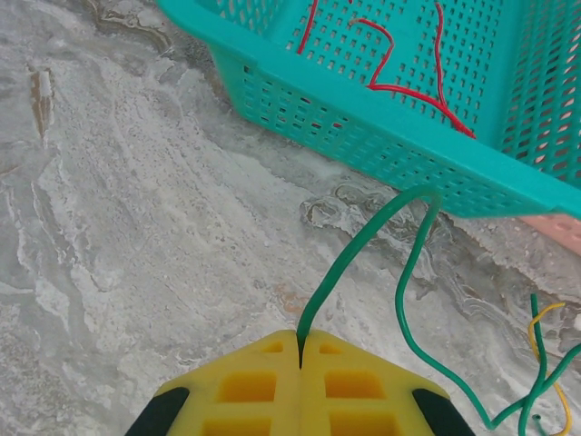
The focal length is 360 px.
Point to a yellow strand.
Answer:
[531,338]

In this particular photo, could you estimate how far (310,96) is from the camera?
145 mm

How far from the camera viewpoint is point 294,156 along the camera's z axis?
0.251 meters

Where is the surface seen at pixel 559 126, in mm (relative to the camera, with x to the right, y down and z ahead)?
(175, -61, 233)

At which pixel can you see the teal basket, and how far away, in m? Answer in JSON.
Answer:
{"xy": [363, 145], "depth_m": 0.201}

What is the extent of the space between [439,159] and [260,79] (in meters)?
0.095

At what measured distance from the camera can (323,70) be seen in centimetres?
14.5

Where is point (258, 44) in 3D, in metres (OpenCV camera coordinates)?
(-0.015, -0.070, 0.143)

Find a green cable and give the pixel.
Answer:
[363,241]

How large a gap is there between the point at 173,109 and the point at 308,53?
0.371 feet

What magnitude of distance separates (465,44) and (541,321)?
24.0 centimetres

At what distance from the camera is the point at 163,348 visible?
0.197 meters

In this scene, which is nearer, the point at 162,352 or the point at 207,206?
the point at 162,352

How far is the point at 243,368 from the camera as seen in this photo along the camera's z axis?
0.235ft

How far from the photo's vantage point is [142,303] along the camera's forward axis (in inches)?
7.95

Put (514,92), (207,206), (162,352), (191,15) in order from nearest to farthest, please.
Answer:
(191,15)
(162,352)
(207,206)
(514,92)

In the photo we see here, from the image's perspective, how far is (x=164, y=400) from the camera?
0.199 ft

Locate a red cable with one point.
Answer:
(395, 88)

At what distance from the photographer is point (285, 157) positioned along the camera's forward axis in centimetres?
24.9

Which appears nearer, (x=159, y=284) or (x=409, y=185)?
(x=159, y=284)

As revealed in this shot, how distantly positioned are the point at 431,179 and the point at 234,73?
0.127 metres
